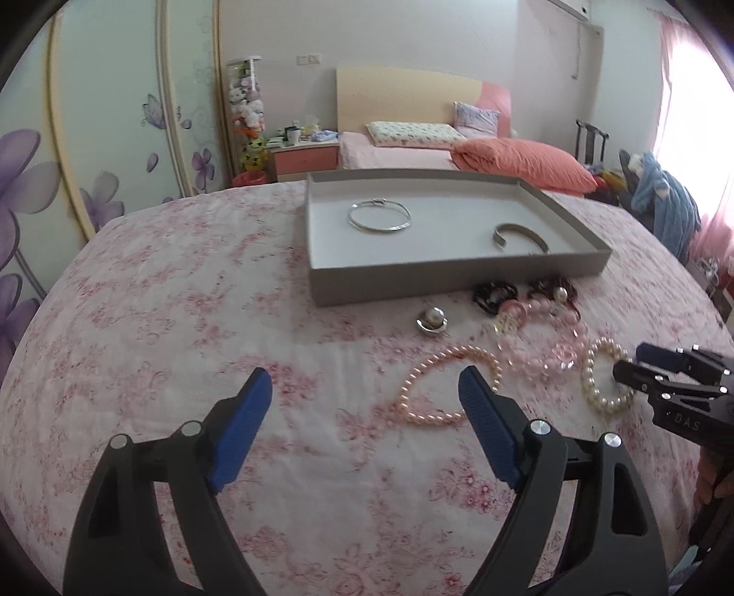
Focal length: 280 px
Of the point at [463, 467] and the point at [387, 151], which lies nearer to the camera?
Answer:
the point at [463, 467]
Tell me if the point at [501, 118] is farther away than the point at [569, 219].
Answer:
yes
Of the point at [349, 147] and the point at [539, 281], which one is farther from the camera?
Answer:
the point at [349, 147]
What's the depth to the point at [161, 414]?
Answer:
5.2 in
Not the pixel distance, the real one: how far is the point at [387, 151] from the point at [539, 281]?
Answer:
62.4 in
